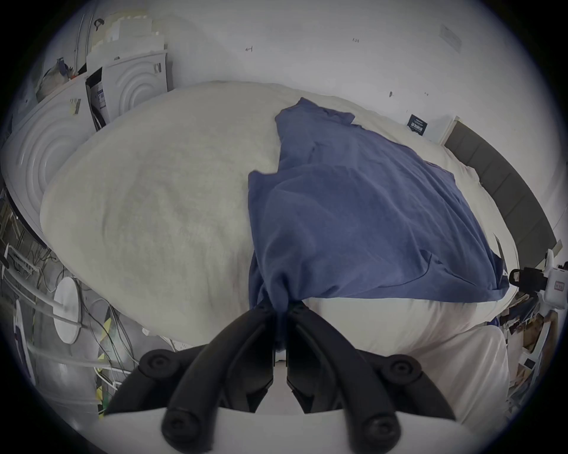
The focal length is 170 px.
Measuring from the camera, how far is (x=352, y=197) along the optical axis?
197 millimetres

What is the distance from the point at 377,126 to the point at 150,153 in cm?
68.0

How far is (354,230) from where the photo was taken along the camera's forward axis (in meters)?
0.17

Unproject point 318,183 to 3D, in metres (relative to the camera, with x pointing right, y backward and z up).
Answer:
(0.042, -0.198, 0.054)

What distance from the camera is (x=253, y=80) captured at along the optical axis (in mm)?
820

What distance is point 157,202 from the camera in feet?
0.54

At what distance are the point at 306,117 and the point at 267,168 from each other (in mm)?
227

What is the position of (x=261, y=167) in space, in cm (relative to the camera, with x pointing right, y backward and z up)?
(-3.2, -22.0, 8.4)

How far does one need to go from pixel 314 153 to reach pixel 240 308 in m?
0.24

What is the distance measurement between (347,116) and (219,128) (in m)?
0.35

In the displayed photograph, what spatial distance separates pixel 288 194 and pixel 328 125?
0.892 ft

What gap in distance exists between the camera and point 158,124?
29.5 centimetres

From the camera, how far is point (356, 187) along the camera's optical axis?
206mm

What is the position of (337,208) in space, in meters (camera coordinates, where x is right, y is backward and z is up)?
(0.060, -0.185, 0.022)

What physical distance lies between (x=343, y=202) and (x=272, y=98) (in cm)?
53.0

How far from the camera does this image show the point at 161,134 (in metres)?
0.26

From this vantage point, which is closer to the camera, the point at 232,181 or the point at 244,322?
the point at 244,322

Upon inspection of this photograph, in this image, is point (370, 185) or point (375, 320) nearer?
point (375, 320)

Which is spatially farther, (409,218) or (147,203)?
(409,218)

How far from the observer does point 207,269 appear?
135 millimetres

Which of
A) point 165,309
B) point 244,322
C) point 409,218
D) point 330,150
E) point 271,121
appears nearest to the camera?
point 244,322

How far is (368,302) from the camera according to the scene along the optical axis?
0.14 meters

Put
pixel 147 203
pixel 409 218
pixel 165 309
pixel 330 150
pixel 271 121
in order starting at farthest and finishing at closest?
1. pixel 271 121
2. pixel 330 150
3. pixel 409 218
4. pixel 147 203
5. pixel 165 309
